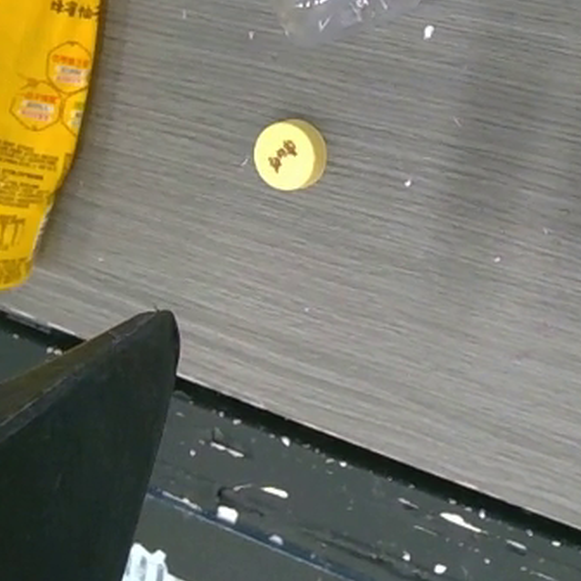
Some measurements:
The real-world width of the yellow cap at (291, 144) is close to 1.3in.
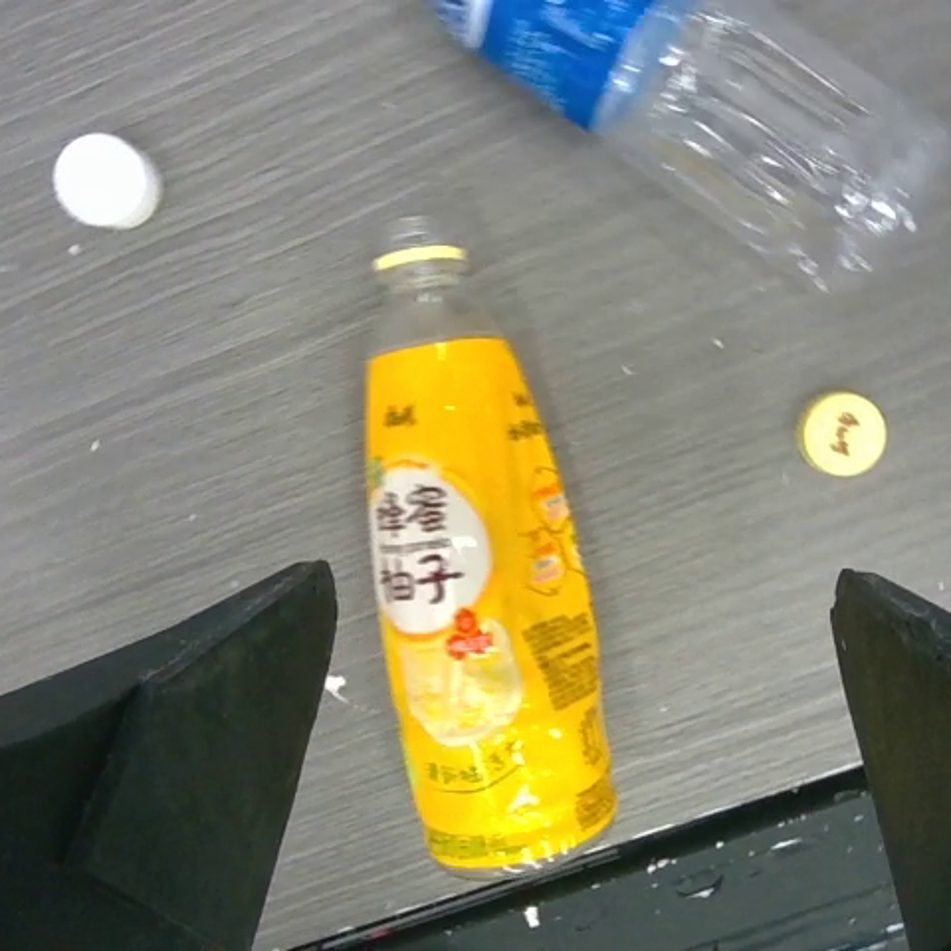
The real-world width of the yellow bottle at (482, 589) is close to 2.8in.
